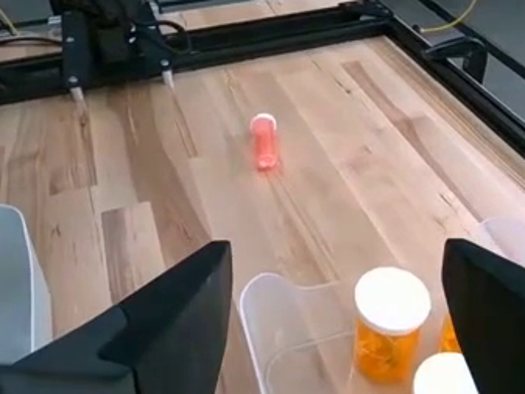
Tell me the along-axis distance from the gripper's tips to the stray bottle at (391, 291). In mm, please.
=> 164
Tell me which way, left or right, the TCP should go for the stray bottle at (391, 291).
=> right
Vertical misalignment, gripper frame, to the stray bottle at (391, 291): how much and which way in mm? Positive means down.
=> 120
